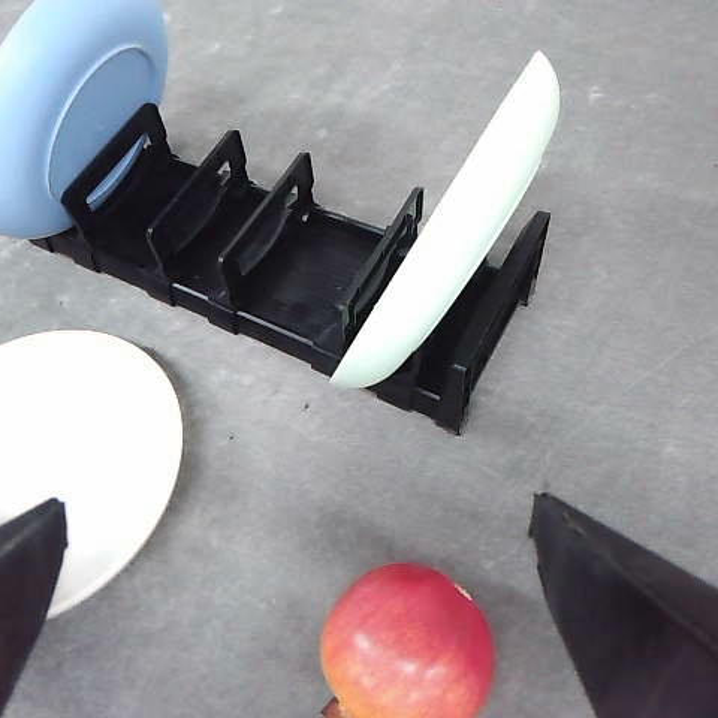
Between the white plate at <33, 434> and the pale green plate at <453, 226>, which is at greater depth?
white plate
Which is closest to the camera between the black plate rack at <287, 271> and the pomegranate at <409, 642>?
pomegranate
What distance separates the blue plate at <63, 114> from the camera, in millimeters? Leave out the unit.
411
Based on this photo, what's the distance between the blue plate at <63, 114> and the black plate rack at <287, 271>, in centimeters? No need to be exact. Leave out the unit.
18
